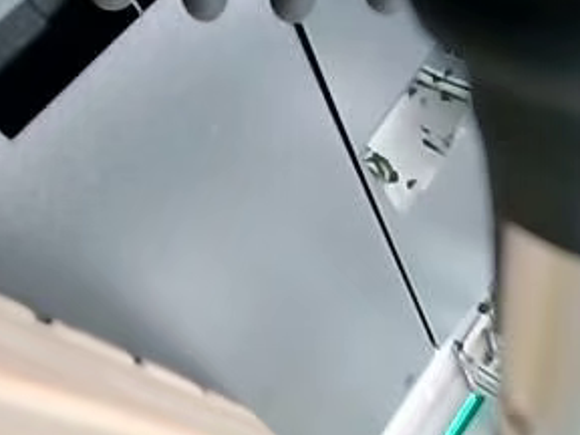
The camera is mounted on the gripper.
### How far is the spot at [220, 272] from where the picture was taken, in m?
Roughly 0.319 meters

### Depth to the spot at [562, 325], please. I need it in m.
Roughly 0.075 meters

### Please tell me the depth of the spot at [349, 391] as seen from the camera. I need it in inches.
Roughly 18.9 inches

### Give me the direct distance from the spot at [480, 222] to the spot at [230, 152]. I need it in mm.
Roughly 314 millimeters

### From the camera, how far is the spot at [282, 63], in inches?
Roughly 11.6 inches

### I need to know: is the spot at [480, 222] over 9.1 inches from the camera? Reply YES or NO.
YES

